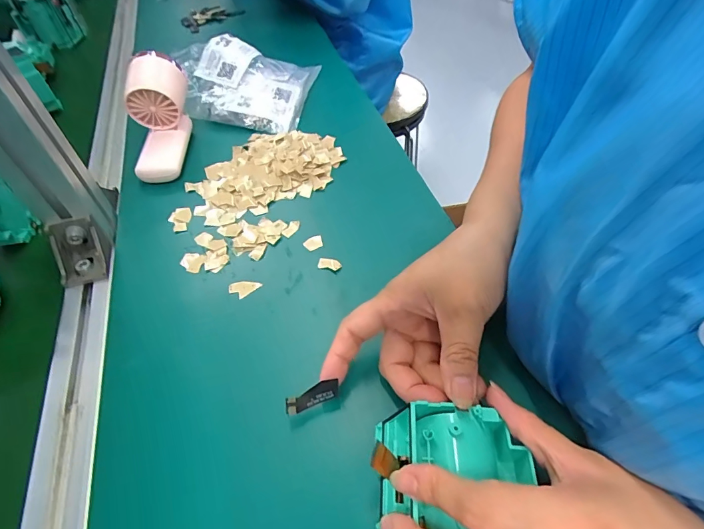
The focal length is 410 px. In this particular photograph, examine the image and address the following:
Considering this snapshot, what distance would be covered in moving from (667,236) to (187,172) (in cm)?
40.9

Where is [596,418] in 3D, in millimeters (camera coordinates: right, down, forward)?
(126, 79, 211)

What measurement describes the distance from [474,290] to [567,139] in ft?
0.307

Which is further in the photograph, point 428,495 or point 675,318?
point 428,495

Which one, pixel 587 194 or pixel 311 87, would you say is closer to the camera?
pixel 587 194

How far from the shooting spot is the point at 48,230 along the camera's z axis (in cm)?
34.0

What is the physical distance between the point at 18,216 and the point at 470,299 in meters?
0.405

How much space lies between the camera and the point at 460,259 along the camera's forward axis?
0.250 m

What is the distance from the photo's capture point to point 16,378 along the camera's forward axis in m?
0.330

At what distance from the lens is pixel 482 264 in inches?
9.59

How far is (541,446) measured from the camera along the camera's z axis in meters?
0.209

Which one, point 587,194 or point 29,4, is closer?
point 587,194

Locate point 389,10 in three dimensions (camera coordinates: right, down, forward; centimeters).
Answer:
(7.0, -47.4, 76.6)

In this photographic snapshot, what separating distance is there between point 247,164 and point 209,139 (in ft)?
0.270

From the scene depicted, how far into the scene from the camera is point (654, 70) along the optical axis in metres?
0.176

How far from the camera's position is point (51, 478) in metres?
0.252

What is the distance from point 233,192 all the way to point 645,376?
356mm

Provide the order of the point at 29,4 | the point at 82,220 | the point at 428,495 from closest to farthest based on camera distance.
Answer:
the point at 428,495
the point at 82,220
the point at 29,4

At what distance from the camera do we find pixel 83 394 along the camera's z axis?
28.6cm

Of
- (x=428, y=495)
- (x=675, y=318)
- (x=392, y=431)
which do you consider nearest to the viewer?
(x=675, y=318)

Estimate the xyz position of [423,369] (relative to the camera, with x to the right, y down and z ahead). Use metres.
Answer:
(0.046, 0.068, 0.266)

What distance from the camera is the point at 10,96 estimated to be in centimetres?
27.5

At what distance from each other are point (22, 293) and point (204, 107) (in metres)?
0.272
